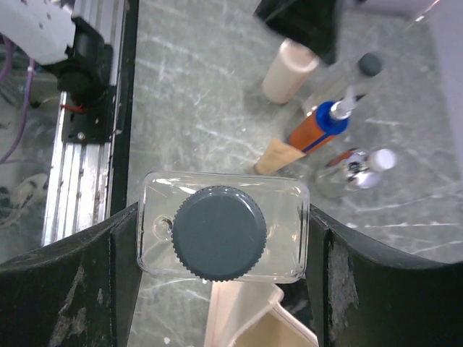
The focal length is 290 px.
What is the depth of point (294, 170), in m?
0.558
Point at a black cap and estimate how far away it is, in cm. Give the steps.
Location: (219, 229)
Opposite edges: (171, 233), (266, 233)
Apparent size = 266 − 171 = 95 px
Real size ≈ 3.6 cm
Distance = focal length × real size / apparent size = 290 × 3.6 / 95 = 11.0 cm
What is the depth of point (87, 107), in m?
0.504
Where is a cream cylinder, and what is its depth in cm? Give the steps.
Location: (294, 61)
Opposite edges: (271, 65), (303, 81)
Apparent size = √((303 − 271)² + (81 − 65)²) = 36 px
Real size ≈ 6.3 cm
Distance = focal length × real size / apparent size = 290 × 6.3 / 36 = 50.8 cm
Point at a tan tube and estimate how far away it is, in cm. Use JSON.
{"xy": [280, 155], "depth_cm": 43.4}
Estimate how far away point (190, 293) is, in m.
0.475
